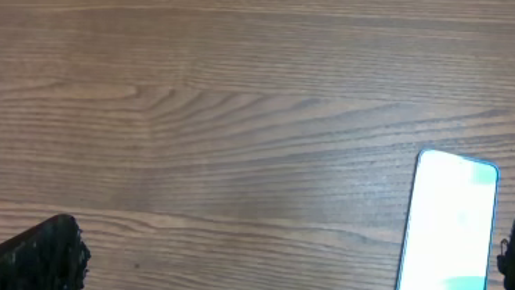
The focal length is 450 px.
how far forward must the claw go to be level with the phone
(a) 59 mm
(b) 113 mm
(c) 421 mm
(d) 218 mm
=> d
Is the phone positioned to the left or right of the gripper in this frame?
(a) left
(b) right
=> b
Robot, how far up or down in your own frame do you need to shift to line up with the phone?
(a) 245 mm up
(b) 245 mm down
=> b
